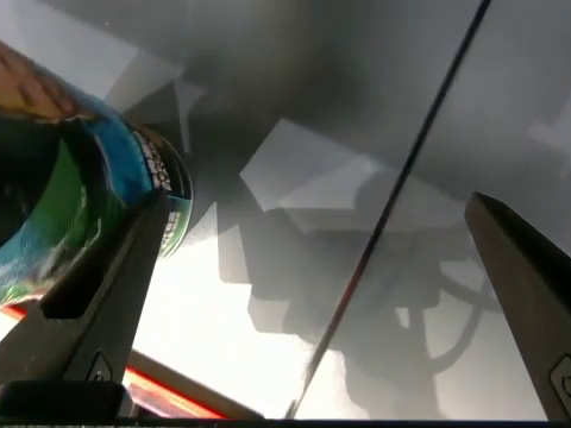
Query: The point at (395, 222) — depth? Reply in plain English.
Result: It's roughly 18.0 cm from the lens.
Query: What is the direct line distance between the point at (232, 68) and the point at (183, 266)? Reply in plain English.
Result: It comes to 9.8 cm.
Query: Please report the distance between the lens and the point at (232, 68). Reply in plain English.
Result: 19.2 cm or so.
